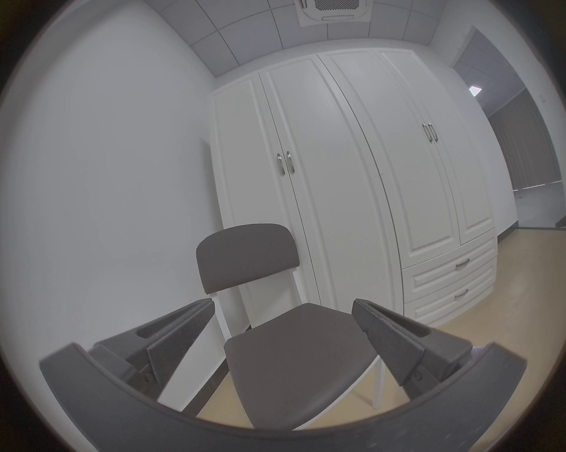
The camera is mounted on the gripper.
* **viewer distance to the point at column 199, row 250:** 46.2 cm
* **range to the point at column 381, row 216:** 59.6 cm
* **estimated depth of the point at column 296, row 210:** 67.7 cm
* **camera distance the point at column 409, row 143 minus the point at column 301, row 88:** -10.5 cm
